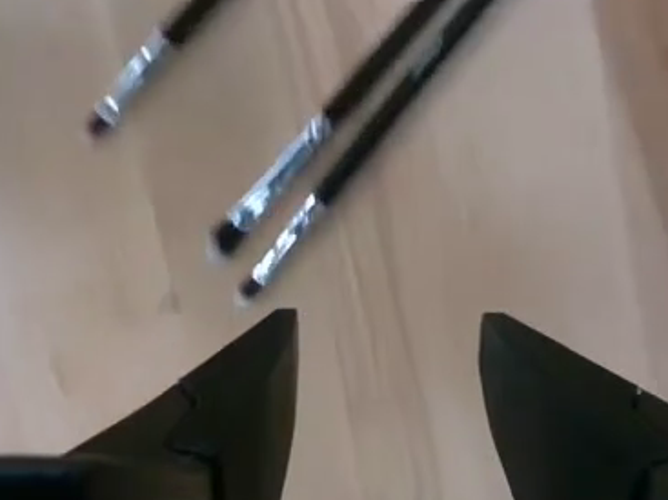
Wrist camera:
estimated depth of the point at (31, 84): 7 inches
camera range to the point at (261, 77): 7 inches
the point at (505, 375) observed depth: 4 inches
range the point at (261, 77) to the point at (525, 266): 4 inches
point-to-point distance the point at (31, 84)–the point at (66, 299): 3 inches
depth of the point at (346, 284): 7 inches
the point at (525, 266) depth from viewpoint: 7 inches
